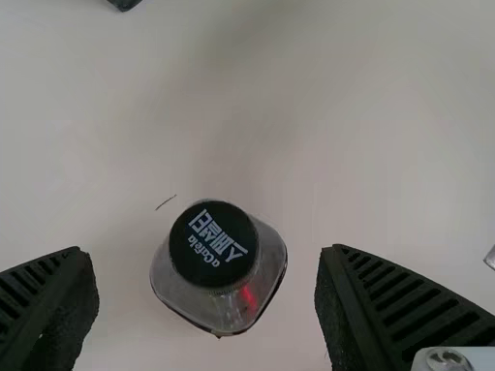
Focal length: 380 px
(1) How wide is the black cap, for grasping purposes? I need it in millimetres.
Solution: 35 mm
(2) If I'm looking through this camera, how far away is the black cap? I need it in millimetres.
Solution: 152 mm
